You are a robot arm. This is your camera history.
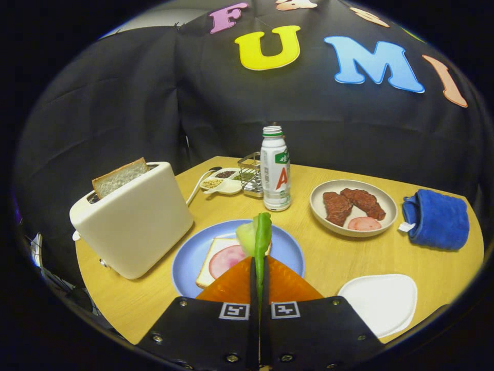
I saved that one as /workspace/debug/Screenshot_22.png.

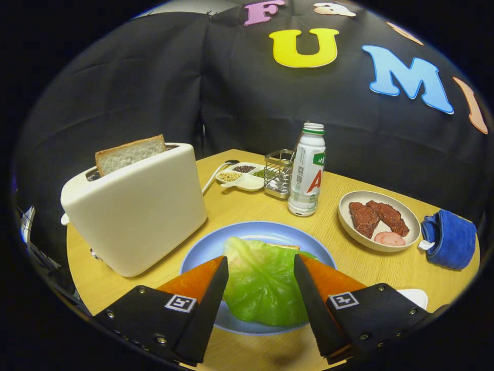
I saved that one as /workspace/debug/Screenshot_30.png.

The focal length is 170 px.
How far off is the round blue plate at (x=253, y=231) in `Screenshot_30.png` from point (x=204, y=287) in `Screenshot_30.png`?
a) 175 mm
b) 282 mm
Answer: a
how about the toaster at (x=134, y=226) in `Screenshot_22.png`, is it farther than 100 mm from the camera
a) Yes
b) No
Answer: a
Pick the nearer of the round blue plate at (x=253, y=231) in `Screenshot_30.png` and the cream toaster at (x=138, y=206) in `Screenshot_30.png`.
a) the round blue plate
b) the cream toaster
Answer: b
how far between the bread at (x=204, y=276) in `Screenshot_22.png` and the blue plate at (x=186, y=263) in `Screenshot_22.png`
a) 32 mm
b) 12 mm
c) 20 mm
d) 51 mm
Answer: d
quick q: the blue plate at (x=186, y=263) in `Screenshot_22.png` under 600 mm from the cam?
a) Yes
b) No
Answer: a
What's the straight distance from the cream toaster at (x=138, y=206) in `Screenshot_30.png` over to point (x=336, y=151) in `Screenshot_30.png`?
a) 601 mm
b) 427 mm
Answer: a
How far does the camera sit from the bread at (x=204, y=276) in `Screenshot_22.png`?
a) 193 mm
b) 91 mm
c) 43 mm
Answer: a
